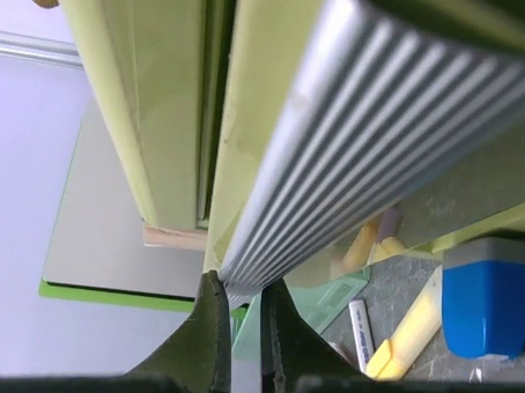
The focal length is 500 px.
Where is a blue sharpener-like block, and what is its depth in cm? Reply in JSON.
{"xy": [487, 281], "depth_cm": 21.3}
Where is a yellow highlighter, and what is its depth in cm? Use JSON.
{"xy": [399, 350], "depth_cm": 30.8}
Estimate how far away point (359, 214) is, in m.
0.077
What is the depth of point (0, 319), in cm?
77.1
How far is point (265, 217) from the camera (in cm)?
8.2
